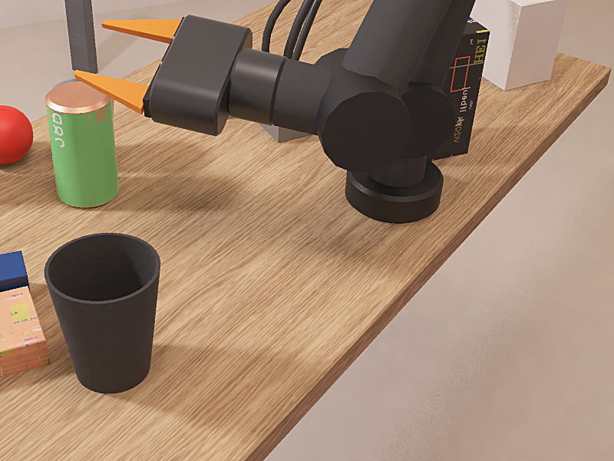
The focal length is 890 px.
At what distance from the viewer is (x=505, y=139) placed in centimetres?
112.7

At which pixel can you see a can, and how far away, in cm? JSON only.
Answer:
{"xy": [82, 144], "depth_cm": 90.6}

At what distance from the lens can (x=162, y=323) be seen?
0.82 meters

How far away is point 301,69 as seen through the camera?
0.79 metres

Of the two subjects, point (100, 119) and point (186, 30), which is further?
point (100, 119)

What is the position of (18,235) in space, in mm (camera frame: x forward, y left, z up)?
(912, 295, -5)

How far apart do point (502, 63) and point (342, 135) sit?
527 mm

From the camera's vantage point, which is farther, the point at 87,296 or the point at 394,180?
the point at 394,180

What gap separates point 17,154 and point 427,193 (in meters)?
0.46

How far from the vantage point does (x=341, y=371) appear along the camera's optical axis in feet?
2.67

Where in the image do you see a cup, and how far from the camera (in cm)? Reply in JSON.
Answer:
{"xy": [111, 326], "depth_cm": 68.8}

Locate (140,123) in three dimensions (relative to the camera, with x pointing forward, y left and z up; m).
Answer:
(1.111, 0.208, 0.134)

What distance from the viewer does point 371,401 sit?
171.9 cm

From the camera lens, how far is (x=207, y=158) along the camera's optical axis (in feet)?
3.45

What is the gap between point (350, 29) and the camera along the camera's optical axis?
1.38 m

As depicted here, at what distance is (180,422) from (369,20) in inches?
15.05

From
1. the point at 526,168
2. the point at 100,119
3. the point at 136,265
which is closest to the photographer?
the point at 136,265

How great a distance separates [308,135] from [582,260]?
4.015 ft

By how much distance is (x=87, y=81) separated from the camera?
2.655 feet
